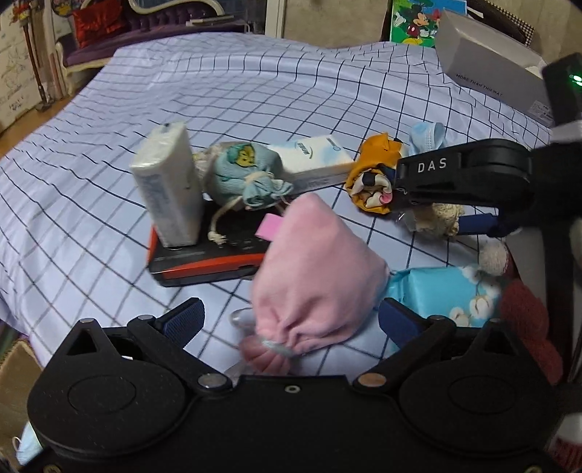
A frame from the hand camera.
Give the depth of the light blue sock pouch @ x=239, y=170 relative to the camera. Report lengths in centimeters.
18.3

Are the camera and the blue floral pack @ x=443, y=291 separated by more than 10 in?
nope

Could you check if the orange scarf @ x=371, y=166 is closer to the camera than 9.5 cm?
nope

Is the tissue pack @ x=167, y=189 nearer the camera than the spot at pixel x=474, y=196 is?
nope

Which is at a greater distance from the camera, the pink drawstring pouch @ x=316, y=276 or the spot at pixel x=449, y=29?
spot at pixel x=449, y=29

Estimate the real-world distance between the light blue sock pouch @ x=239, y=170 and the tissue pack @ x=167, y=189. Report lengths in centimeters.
5.5

